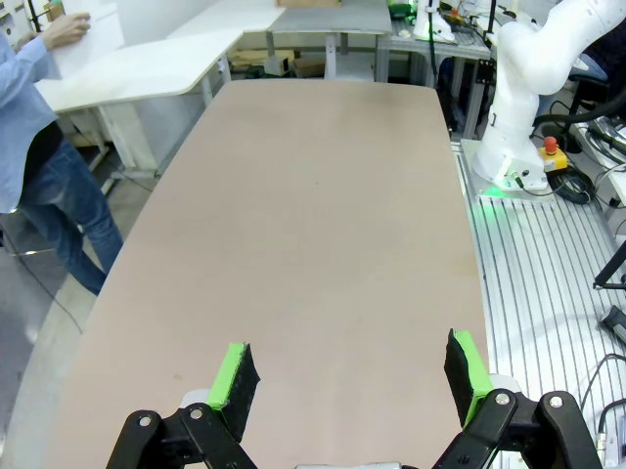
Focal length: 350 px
Question: Assess if the spot at pixel (81, 117) is at a larger distance from the camera than the bare tabletop at (314, 224). Return a boolean.
Answer: true

Question: Could you figure out which of the spot at pixel (75, 437) and the spot at pixel (587, 101) is farther away? Tell me briefly.
Answer: The spot at pixel (587, 101) sits farther back.

Question: How far is the spot at pixel (39, 316) from where the picture was taken? Tell me briefly.
Answer: It's about 149 cm away.

Question: Which object, the spot at pixel (273, 16) or the spot at pixel (206, 221), has more distance to the camera? Tell me briefly.
Answer: The spot at pixel (273, 16) is the farther one.

Question: Along the viewing direction, how far away is the spot at pixel (433, 44)? Tell me briefly.
Answer: Its depth is about 163 cm.

Question: What distance separates the bare tabletop at (314, 224) from the spot at pixel (206, 221)? Tell me briefly.
Answer: Estimated: 19 cm.

